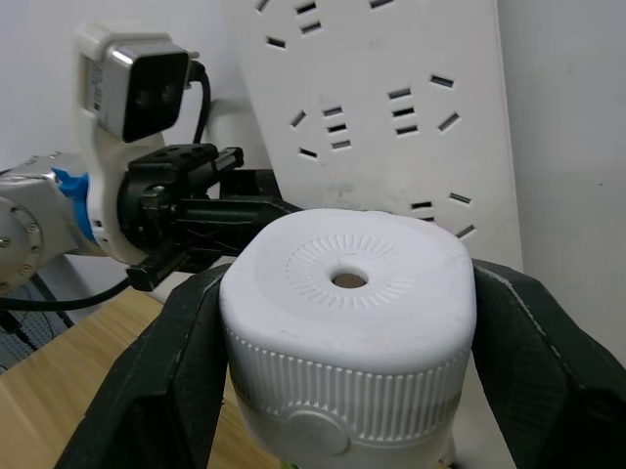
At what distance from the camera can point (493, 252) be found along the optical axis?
0.143m

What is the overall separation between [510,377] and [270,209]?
117mm

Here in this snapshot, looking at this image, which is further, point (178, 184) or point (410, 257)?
point (178, 184)

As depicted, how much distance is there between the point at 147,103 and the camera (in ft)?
0.587

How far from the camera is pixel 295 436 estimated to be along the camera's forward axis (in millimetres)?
77

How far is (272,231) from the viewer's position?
0.111 m

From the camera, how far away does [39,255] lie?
209mm

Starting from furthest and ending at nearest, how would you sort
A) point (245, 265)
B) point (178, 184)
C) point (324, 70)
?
point (178, 184) > point (324, 70) > point (245, 265)

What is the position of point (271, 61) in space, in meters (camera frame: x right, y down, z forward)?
(-0.016, -0.064, 0.141)

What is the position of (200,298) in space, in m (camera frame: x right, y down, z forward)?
(-0.024, 0.013, 0.078)

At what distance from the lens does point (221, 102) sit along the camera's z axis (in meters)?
0.266

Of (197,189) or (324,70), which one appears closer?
(324,70)

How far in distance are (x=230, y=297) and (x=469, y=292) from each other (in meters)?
0.051

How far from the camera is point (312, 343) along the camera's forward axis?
0.225ft

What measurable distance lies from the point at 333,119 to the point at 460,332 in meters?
0.097

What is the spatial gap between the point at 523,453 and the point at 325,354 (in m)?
0.041

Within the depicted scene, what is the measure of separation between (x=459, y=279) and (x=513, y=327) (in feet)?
0.049

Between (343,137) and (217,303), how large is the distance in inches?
3.37

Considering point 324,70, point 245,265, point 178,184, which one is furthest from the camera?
point 178,184

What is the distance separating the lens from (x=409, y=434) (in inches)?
2.88

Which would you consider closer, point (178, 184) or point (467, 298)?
point (467, 298)

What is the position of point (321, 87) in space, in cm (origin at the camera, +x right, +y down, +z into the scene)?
(0.2, -5.3, 13.9)

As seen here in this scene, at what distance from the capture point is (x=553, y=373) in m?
0.061
